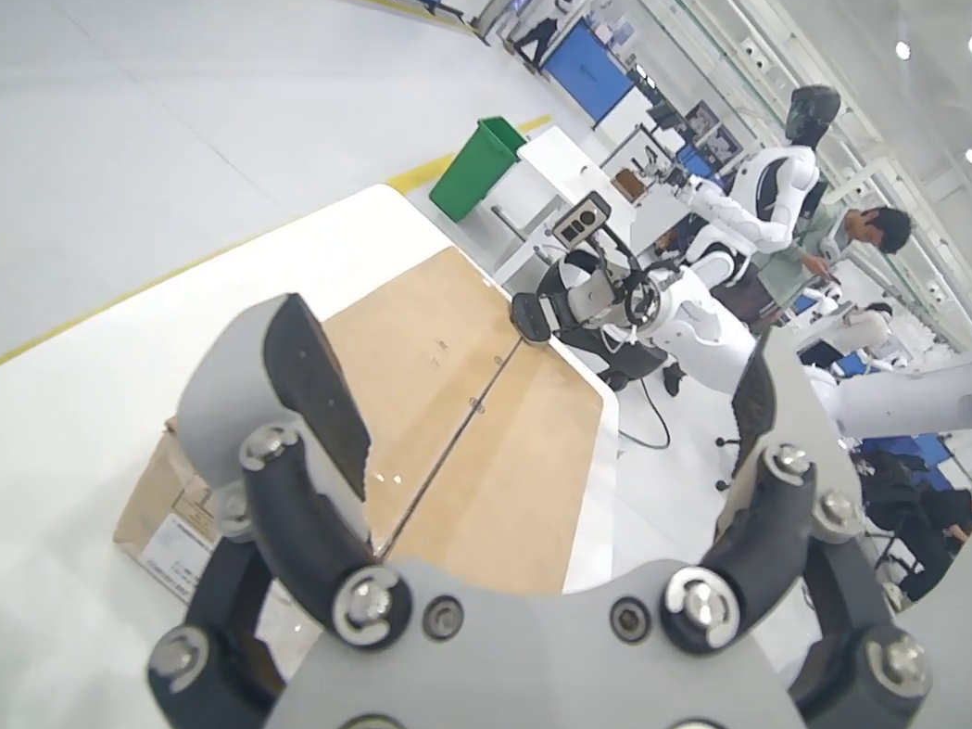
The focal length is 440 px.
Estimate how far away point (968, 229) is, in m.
4.96
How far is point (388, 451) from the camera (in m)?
0.26
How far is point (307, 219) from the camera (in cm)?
56.6
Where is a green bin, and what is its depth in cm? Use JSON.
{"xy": [482, 162], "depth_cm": 198.1}
